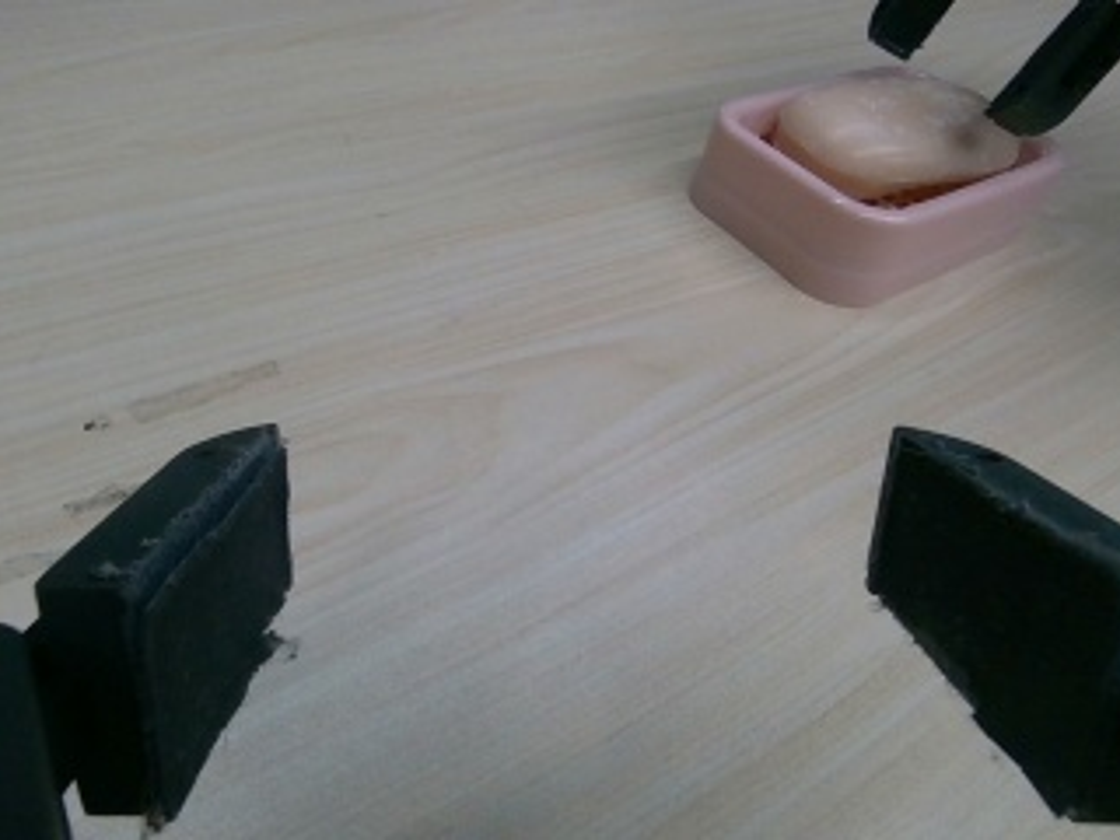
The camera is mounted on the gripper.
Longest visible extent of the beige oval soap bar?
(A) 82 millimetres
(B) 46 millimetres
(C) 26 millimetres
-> A
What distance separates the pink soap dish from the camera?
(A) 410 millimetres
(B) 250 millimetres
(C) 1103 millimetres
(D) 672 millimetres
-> B
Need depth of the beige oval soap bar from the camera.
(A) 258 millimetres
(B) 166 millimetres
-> A
